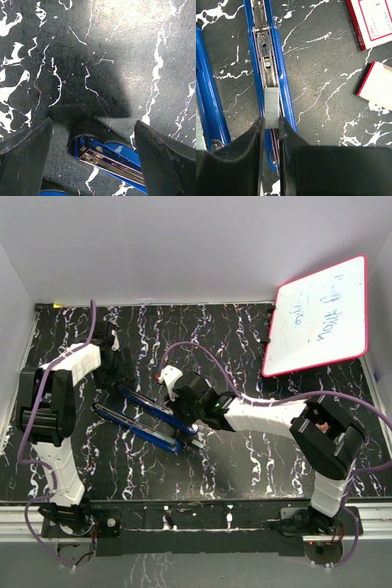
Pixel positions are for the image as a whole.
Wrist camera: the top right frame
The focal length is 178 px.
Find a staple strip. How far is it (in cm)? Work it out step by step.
Pixel: (272, 107)
Opposite edges: (272, 87), (272, 128)
Size in the image = 128 − 87 = 41 px
Actual size ≈ 3.4 cm
Distance = focal length × actual size ÷ size in the image = 178 × 3.4 ÷ 41 = 14.8 cm
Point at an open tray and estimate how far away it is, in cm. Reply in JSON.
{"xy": [387, 86], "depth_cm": 18.6}
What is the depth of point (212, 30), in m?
0.185
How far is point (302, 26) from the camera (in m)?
0.184
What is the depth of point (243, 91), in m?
0.190
